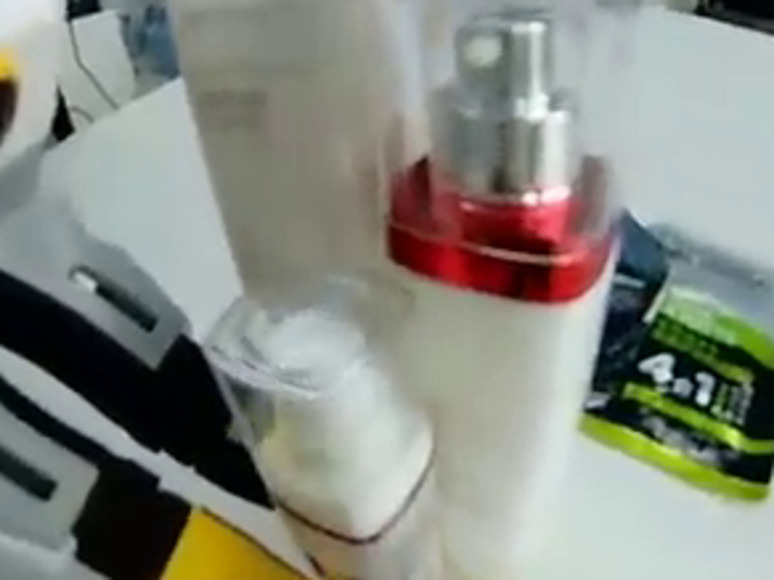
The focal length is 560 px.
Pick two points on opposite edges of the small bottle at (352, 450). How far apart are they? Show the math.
Actual size ~ 3.1 cm
Edge pixels: (267, 488), (425, 419)
Size in the image = sqrt((425 - 267)**2 + (488 - 419)**2) = 172 px
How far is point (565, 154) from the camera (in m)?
0.078
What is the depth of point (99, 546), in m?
0.097
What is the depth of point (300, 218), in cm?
10.8
